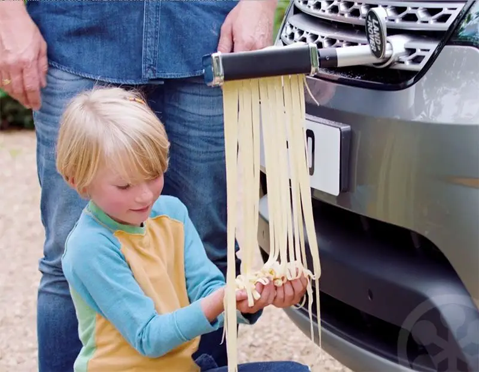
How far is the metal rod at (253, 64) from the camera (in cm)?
190.4
